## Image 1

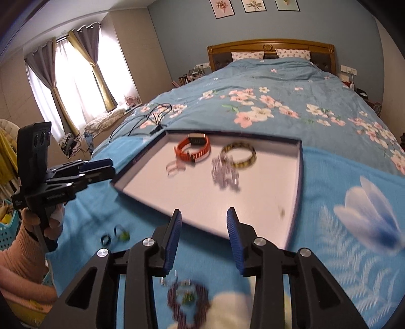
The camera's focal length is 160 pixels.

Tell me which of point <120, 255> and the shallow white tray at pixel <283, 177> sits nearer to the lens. point <120, 255>
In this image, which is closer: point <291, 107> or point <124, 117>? point <291, 107>
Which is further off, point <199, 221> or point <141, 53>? point <141, 53>
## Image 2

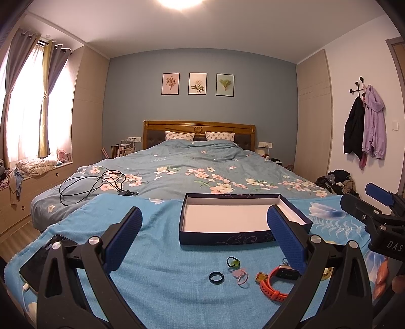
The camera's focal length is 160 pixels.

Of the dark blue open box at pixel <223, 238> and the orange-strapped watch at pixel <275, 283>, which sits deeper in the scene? dark blue open box
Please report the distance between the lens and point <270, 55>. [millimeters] 2094
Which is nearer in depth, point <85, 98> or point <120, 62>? point <85, 98>
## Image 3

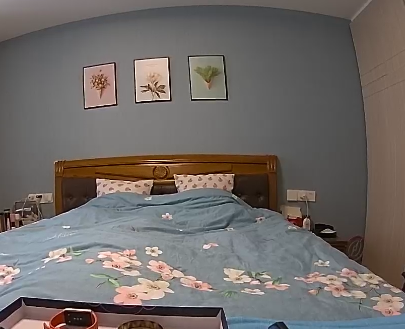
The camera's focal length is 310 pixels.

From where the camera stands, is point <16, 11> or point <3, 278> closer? point <3, 278>
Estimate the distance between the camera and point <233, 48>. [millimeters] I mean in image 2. 2103
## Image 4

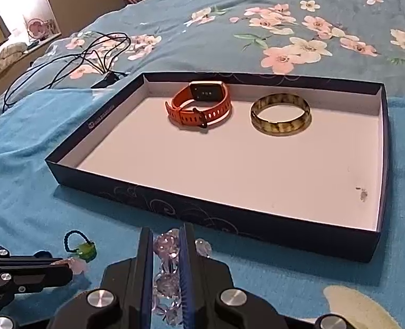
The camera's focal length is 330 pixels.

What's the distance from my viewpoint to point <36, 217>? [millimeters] 279
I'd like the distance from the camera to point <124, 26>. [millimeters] 1146
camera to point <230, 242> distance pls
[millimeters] 223
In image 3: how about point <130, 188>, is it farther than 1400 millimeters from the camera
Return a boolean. True
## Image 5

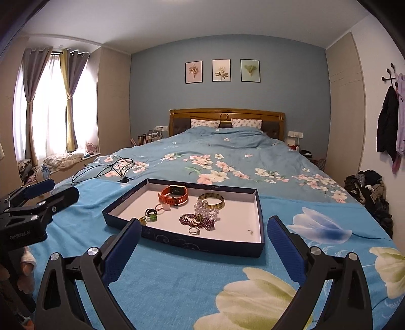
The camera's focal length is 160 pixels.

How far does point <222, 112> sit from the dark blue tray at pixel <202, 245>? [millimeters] 2220
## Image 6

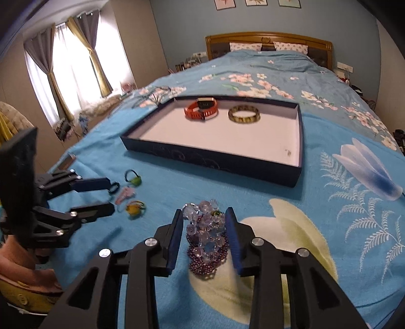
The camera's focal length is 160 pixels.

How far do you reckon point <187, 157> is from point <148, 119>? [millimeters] 174
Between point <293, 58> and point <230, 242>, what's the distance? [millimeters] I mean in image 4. 429
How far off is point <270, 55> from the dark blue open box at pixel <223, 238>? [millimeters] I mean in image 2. 2978
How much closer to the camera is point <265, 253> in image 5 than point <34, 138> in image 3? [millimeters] 2264
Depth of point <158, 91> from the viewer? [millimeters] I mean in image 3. 2481
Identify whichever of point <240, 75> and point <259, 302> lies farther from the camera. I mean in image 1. point <240, 75>
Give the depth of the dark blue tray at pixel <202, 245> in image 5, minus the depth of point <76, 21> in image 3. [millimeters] -2303
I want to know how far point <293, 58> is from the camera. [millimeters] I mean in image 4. 545
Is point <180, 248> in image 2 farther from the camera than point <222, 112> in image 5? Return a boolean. False
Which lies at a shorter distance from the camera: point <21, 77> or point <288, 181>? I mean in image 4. point <288, 181>
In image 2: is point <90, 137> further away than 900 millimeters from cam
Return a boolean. True
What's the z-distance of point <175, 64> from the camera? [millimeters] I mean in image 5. 2114
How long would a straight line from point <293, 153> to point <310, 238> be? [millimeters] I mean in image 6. 120
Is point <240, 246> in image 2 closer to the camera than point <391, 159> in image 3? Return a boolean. True
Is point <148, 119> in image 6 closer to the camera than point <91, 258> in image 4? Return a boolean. False
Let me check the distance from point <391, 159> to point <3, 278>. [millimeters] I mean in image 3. 2477
